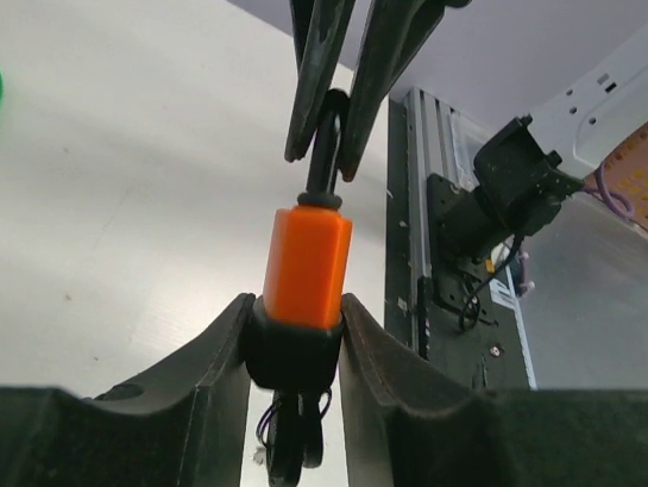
proximity winner the spot at pixel (x=202, y=439) vs the spot at pixel (x=331, y=183): the spot at pixel (x=202, y=439)
distance from camera to the spot at pixel (x=465, y=192): 58.9 centimetres
point-to-point distance the spot at pixel (x=534, y=262)–the spot at pixel (x=284, y=182): 34.4 centimetres
